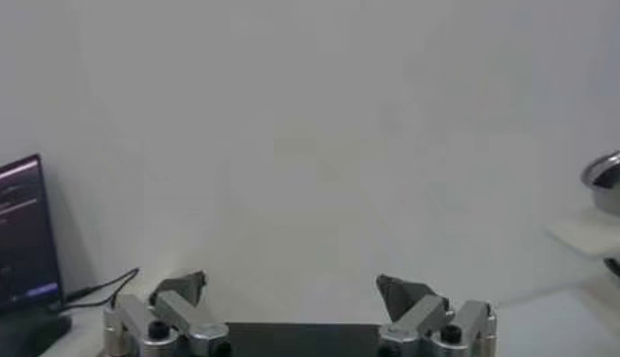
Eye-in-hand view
The depth at pixel x=283, y=256 is 28.1 inches.
A straight line from pixel x=554, y=356 to pixel x=343, y=123 would be 15.8 inches long.
Pixel x=62, y=197 sits 29.4 inches from the camera.
The straight-line distance between pixel x=62, y=197 and pixel x=534, y=97 is 30.5 inches.
The camera's distance to pixel x=115, y=113 comes out to 28.5 inches.
From the viewpoint of this photo, pixel x=554, y=356 is 21.1 inches away.
The depth of pixel x=343, y=123 is 27.0 inches.
